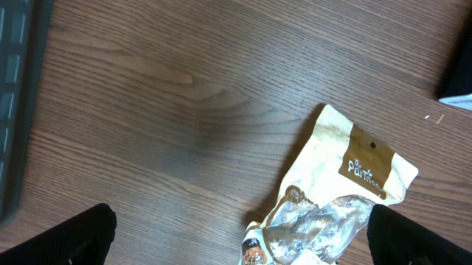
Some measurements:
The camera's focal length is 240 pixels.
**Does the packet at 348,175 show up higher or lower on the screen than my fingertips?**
higher

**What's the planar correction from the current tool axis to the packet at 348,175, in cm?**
12.4 right and 8.7 down

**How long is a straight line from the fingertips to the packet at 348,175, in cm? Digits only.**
21.2

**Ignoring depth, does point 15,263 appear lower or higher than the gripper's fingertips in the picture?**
lower

